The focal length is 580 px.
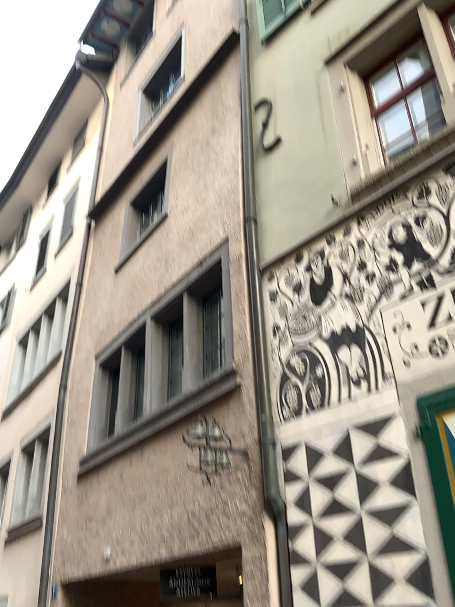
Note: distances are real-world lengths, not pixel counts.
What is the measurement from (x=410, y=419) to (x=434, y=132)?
2.04 meters

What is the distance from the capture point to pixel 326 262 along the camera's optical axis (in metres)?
4.47

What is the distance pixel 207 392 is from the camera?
4552 mm

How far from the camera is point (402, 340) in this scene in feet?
12.4

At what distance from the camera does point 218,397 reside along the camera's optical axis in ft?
15.0

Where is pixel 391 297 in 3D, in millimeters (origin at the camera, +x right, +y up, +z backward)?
(1109, 40, -3922)

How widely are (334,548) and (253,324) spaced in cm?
187

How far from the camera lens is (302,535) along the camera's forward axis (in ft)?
12.9

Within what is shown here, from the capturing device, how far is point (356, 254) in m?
4.27

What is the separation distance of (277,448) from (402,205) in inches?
77.8

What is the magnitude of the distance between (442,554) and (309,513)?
961 mm

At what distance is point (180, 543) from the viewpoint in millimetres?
4930

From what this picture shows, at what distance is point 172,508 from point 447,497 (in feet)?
8.45

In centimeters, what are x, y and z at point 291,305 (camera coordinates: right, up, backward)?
(51, -2, -463)

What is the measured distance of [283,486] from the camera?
13.6 feet

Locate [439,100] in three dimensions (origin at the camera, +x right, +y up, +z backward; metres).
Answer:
(1.61, 1.54, -4.36)

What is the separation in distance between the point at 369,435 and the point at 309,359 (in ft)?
2.53

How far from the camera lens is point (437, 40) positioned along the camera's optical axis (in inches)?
177
